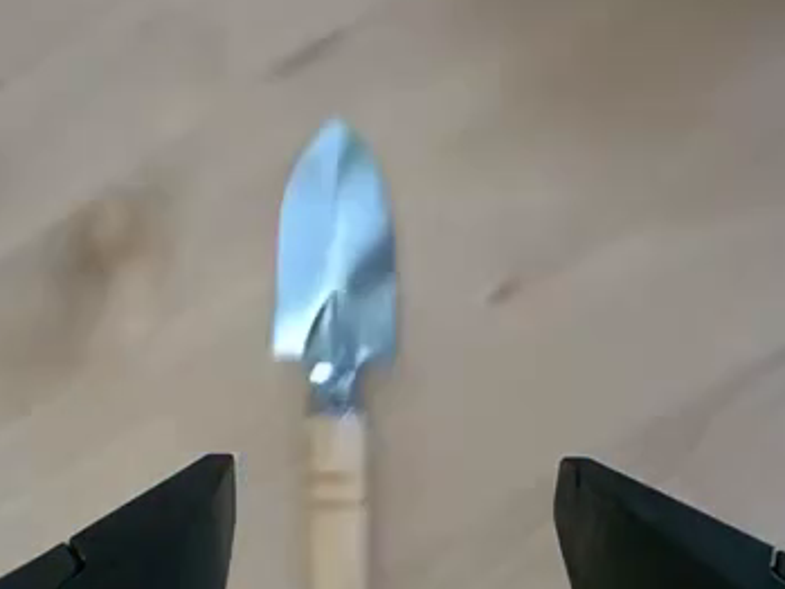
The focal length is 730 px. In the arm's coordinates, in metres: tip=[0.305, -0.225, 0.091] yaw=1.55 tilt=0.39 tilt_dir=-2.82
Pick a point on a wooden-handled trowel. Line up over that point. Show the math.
Wooden-handled trowel: at (331, 401)
Going straight down, the gripper lands at: (410, 433)
Error right in the image ≈ -0.021 m
Error up in the image ≈ 0.010 m
Image right, in the arm's axes = (cos(yaw), sin(yaw)) = (cos(1.55), sin(1.55)) = (0.021, 1.000)
Image up, in the arm's axes = (-sin(yaw), cos(yaw)) = (-1.000, 0.021)
Move = error right × image right + error up × image up = -0.021 × (0.021, 1.000) + 0.010 × (-1.000, 0.021) = (-0.010, -0.021) m
Target = tip + move = (0.305, -0.225) + (-0.010, -0.021) = (0.295, -0.246) m
Distance to move = √((-0.010)² + (-0.021)²) = 0.023 m
Already lined up (within 0.02 m)? 0.023 ≥ 0.02, so no
